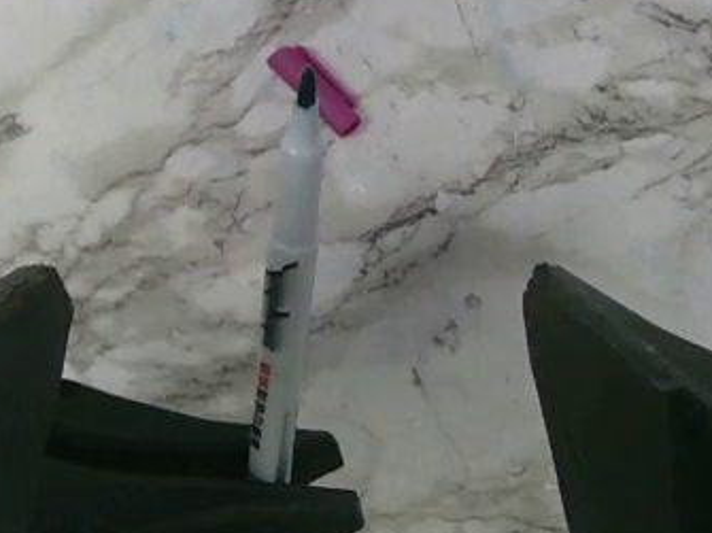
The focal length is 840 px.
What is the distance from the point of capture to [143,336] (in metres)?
0.35

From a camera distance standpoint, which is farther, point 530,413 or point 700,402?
point 530,413

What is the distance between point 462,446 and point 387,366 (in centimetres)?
3.9

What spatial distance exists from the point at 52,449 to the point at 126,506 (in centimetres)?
2.1

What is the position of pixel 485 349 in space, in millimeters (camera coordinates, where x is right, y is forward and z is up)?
(46, 304, -29)

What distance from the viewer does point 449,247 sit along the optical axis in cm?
30.5

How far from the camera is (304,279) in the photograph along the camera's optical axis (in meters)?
0.17

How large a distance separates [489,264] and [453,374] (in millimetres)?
43

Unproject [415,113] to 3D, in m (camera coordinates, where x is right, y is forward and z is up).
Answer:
(0.022, 0.304, 0.056)

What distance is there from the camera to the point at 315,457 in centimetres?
22.5

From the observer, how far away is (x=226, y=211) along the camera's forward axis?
1.091 ft

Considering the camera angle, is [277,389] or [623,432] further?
[277,389]

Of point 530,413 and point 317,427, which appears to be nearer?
point 530,413

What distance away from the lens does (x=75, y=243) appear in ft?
1.17

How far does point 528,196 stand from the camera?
0.29 m

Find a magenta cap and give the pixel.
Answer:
(334, 107)

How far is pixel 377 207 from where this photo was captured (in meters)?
0.31
